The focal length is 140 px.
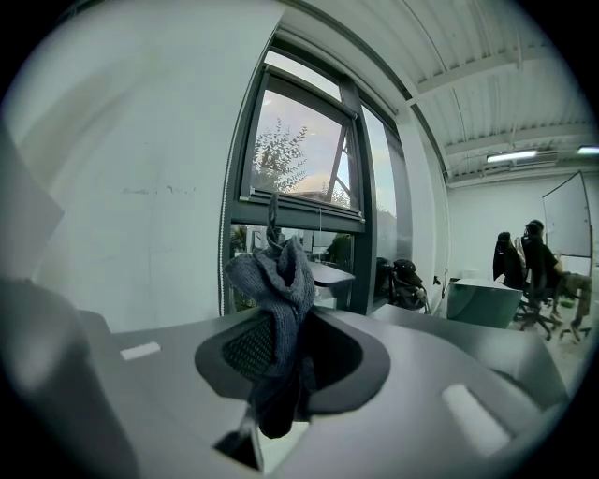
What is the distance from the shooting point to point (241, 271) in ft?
0.288

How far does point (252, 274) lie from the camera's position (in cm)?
8.8

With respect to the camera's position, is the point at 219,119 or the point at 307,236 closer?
the point at 219,119

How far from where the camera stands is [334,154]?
0.772 metres

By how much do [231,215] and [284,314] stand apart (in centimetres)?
43.2

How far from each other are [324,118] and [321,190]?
52.6 centimetres

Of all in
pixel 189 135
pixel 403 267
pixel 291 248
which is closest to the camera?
pixel 291 248

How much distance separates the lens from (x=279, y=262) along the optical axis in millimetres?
96

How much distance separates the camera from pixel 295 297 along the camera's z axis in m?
0.084

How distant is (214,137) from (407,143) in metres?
1.891

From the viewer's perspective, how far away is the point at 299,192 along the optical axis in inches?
25.05

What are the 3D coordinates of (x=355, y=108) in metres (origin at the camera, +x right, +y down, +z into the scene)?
(0.451, -0.968, 0.813)

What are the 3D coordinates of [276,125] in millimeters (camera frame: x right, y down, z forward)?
(-93, -543, 590)

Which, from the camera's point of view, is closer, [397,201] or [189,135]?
[189,135]

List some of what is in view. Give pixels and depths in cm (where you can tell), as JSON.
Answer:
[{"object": "window", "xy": [300, 158]}, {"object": "cloth", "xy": [276, 280], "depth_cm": 8.8}]

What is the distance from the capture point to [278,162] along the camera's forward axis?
591mm

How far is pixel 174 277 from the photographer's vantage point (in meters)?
0.155

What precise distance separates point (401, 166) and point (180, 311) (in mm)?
2077
